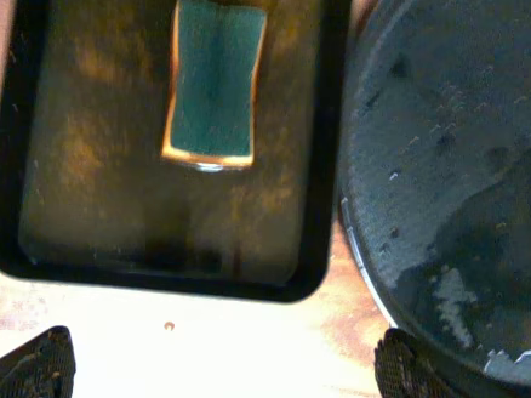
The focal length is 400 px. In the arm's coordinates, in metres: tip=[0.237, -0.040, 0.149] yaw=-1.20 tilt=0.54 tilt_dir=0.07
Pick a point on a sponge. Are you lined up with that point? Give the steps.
Sponge: at (216, 30)
Spot straight below the gripper: (184, 282)
Gap right in the picture ≈ 0.015 m
Gap up in the picture ≈ 0.143 m
Picture right, in the arm's axes = (cos(yaw), sin(yaw)) = (cos(-1.20), sin(-1.20)) = (0.362, -0.932)
Picture up, in the arm's axes = (-sin(yaw), cos(yaw)) = (0.932, 0.362)
Move = gap right × picture right + gap up × picture up = 0.015 × (0.362, -0.932) + 0.143 × (0.932, 0.362) = (0.139, 0.038) m
New position = tip + move = (0.237, -0.040) + (0.139, 0.038) = (0.376, -0.002) m
Distance to move = √(0.139² + 0.038²) = 0.144 m
Lined up (within 0.02 m)? 0.144 ≥ 0.02, so no
